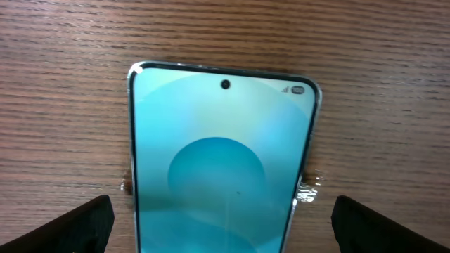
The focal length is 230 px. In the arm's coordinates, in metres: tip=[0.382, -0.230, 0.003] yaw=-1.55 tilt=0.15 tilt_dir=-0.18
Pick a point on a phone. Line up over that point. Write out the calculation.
Phone: pixel (221, 140)
Spot straight below the gripper: (223, 201)
Offset right in the image ≈ 0.000 m
Offset up in the image ≈ 0.029 m
Image right, in the arm's axes = (cos(yaw), sin(yaw)) = (cos(-1.55), sin(-1.55)) = (0.021, -1.000)
Image up, in the arm's axes = (-sin(yaw), cos(yaw)) = (1.000, 0.021)
Move = offset right · image right + offset up · image up = 0.000 · (0.021, -1.000) + 0.029 · (1.000, 0.021) = (0.029, 0.001) m
Target = tip + move = (0.382, -0.230) + (0.029, 0.001) = (0.411, -0.229) m
Length of the move = √(0.029² + 0.001²) = 0.029 m
Lined up already (within 0.02 m)? 0.029 ≥ 0.02, so no
